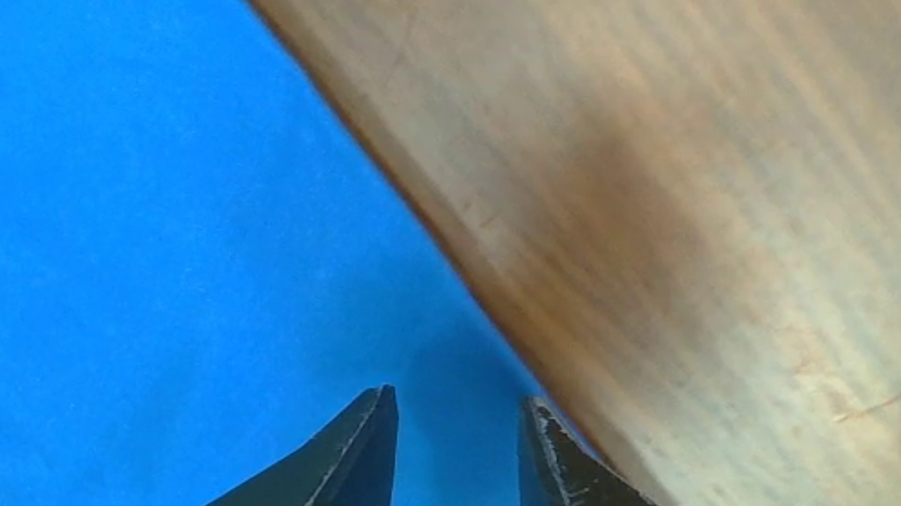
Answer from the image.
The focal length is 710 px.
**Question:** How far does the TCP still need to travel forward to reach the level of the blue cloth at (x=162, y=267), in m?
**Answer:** approx. 0.036 m

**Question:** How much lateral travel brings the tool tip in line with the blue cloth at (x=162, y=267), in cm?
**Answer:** left: 7.0 cm

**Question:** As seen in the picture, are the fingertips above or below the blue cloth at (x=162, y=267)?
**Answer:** below

